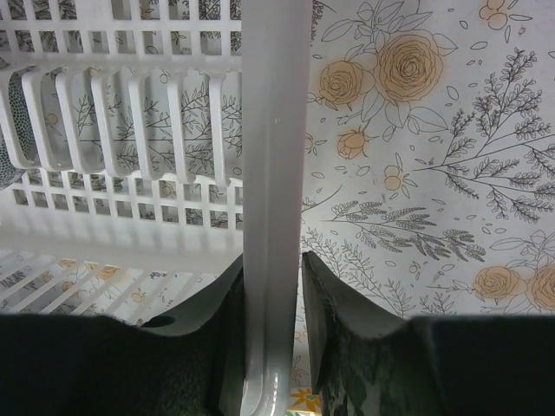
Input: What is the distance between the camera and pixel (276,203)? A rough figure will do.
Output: I'd estimate 4in.
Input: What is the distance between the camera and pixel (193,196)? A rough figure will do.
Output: I'd estimate 10in.
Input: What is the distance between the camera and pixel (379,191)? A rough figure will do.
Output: I'd estimate 9in.
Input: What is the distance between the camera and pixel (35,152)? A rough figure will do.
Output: I'd estimate 10in.
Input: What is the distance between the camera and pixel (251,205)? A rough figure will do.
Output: I'd estimate 4in.
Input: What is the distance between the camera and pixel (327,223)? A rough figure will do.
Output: I'd estimate 10in.
